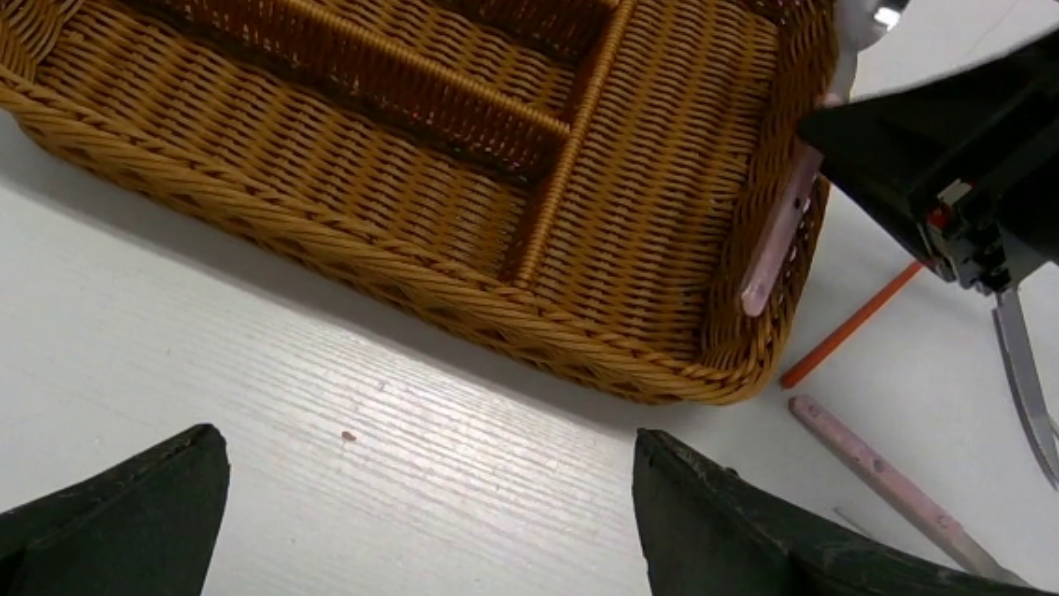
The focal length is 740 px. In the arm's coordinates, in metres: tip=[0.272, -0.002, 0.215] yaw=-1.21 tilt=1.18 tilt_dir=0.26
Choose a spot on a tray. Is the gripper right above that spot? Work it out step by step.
Tray: at (337, 243)
Going straight down, the gripper lands at: (341, 518)
Offset right in the picture ~ -0.011 m
Offset up in the picture ~ 0.109 m
Picture right, in the arm's axes = (cos(yaw), sin(yaw)) = (cos(-1.21), sin(-1.21)) = (0.353, -0.936)
Picture up, in the arm's axes = (-sin(yaw), cos(yaw)) = (0.936, 0.353)
Move = offset right * picture right + offset up * picture up = -0.011 * (0.353, -0.936) + 0.109 * (0.936, 0.353) = (0.098, 0.049) m
Goal = tip + move = (0.272, -0.002) + (0.098, 0.049) = (0.370, 0.047) m
Length of the move = sqrt(0.098**2 + 0.049**2) = 0.110 m
Lined up (within 0.02 m)? 0.110 >= 0.02, so no
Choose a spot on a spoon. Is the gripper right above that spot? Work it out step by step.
Spoon: at (785, 232)
Going straight down, the gripper lands at: (341, 518)
Offset right in the picture ~ 0.192 m
Offset up in the picture ~ 0.127 m
Picture right, in the arm's axes = (cos(yaw), sin(yaw)) = (cos(-1.21), sin(-1.21)) = (0.353, -0.936)
Picture up, in the arm's axes = (-sin(yaw), cos(yaw)) = (0.936, 0.353)
Move = offset right * picture right + offset up * picture up = 0.192 * (0.353, -0.936) + 0.127 * (0.936, 0.353) = (0.187, -0.135) m
Goal = tip + move = (0.272, -0.002) + (0.187, -0.135) = (0.459, -0.137) m
Length of the move = sqrt(0.187**2 + (-0.135)**2) = 0.231 m
Lined up (within 0.02 m)? 0.231 >= 0.02, so no
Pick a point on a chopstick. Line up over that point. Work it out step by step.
Chopstick: at (854, 324)
Going straight down, the gripper lands at: (341, 518)
Offset right in the picture ~ 0.290 m
Offset up in the picture ~ 0.114 m
Picture right, in the arm's axes = (cos(yaw), sin(yaw)) = (cos(-1.21), sin(-1.21)) = (0.353, -0.936)
Picture up, in the arm's axes = (-sin(yaw), cos(yaw)) = (0.936, 0.353)
Move = offset right * picture right + offset up * picture up = 0.290 * (0.353, -0.936) + 0.114 * (0.936, 0.353) = (0.209, -0.231) m
Goal = tip + move = (0.272, -0.002) + (0.209, -0.231) = (0.481, -0.233) m
Length of the move = sqrt(0.209**2 + (-0.231)**2) = 0.312 m
Already lined up (within 0.02 m)? 0.312 >= 0.02, so no
